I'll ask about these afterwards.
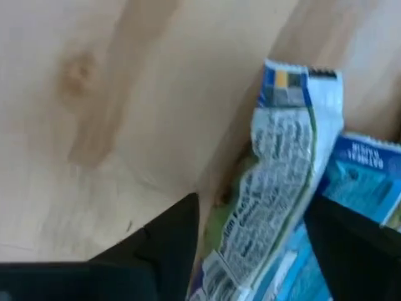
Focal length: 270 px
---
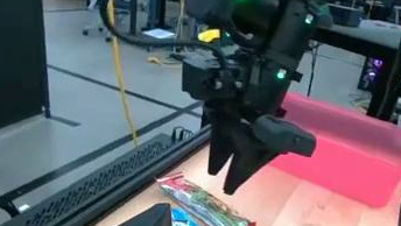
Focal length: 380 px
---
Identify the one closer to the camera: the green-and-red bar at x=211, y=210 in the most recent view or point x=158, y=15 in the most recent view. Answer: the green-and-red bar at x=211, y=210 in the most recent view
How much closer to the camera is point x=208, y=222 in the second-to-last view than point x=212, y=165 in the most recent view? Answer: 31.4 centimeters
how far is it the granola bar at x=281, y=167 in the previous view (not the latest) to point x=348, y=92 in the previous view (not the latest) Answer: 4.7 centimeters
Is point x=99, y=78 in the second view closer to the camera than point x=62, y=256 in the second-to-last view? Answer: no
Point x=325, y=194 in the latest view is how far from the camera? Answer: 50.7 centimeters
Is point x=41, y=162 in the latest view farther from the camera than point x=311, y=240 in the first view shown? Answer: yes
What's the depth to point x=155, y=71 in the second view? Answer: 400.3 centimeters
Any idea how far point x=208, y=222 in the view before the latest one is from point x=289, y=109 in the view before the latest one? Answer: 6.1 centimeters
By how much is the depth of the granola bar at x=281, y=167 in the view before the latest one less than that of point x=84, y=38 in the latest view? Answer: 482.0 centimeters
